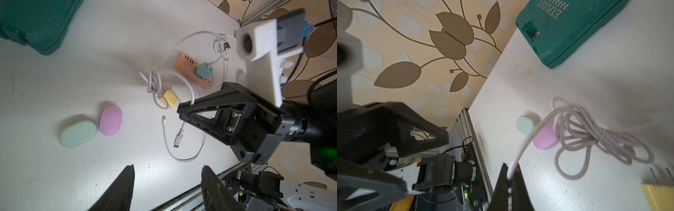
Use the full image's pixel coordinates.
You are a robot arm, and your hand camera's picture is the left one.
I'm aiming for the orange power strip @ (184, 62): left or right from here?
Right.
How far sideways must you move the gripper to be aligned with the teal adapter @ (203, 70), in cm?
Right by 10.9 centimeters.
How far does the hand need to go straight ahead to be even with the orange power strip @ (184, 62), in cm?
32.3 centimeters.
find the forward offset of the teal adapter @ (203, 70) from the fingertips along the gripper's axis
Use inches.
12.0 inches.
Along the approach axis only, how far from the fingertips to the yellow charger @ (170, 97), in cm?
23.8 centimeters.
